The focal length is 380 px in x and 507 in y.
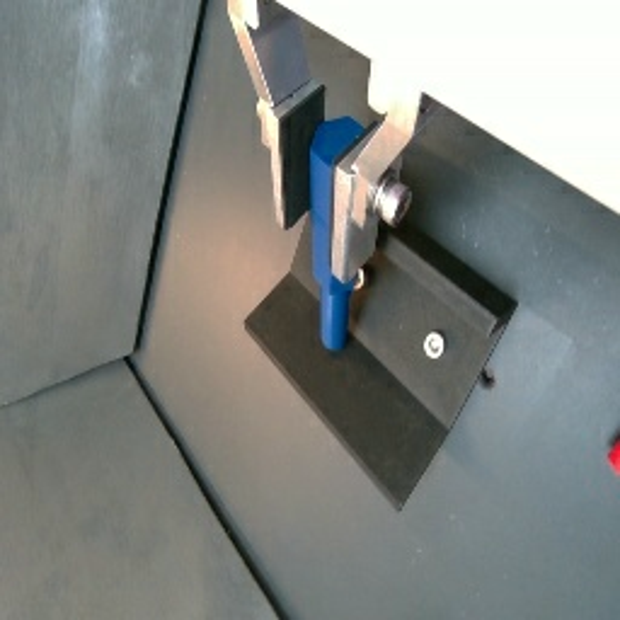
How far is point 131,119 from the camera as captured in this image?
1.001ft

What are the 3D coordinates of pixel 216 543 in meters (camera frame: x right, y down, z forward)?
(-0.071, 0.144, 0.307)

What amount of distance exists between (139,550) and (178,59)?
0.301m

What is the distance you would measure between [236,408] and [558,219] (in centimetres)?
23.2

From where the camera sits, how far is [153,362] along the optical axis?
37.0 centimetres

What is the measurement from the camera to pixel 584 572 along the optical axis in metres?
0.167

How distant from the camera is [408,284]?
0.200m

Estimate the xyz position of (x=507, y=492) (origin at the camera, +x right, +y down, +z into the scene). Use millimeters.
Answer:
(100, 68, 184)

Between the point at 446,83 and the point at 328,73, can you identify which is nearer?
the point at 446,83

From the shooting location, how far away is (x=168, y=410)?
1.184ft

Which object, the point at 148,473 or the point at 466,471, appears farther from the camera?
the point at 148,473

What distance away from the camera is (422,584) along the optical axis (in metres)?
0.215

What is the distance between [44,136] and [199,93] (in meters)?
0.131

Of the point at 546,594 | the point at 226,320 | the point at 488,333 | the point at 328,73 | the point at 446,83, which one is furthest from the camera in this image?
the point at 226,320

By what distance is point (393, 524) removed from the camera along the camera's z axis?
0.224 meters

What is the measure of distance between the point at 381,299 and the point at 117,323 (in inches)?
10.77

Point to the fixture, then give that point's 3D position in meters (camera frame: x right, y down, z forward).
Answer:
[417,366], at (0.061, 0.023, 0.200)

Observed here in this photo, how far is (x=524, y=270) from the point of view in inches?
6.80
